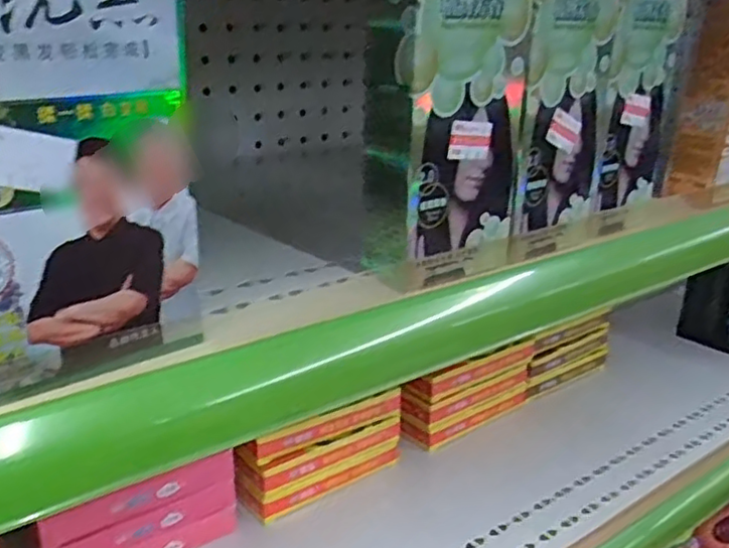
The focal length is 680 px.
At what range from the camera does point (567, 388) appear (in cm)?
72.5

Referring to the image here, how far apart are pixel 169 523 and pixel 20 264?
1.020 feet

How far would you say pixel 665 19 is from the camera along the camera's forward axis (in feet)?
1.140

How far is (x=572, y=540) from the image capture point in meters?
0.491

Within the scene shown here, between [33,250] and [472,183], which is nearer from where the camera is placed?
[33,250]

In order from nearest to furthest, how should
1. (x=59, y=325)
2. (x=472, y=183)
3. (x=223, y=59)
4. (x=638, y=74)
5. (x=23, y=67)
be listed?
(x=23, y=67) < (x=59, y=325) < (x=472, y=183) < (x=638, y=74) < (x=223, y=59)

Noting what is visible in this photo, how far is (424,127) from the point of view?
265 millimetres

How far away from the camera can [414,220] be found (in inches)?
10.89

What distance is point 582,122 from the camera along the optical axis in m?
0.330

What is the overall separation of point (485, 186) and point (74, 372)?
0.598 ft

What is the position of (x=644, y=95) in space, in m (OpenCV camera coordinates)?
(0.144, -0.092, 0.360)

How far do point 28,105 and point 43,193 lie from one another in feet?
0.080

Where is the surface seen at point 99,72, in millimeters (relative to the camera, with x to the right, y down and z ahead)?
(-74, -56, 186)

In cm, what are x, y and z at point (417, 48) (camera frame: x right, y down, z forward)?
(1.9, -8.2, 25.2)

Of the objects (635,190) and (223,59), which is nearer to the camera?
(635,190)

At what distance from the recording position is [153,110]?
200 mm

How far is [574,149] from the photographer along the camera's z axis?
0.332m

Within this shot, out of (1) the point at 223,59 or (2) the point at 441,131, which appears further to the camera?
(1) the point at 223,59

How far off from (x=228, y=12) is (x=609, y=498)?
50.6 centimetres

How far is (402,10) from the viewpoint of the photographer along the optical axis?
0.830 ft

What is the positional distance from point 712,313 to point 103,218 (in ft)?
2.912

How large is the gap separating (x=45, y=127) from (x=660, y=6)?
0.292m

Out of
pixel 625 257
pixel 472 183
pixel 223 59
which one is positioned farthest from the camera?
pixel 223 59
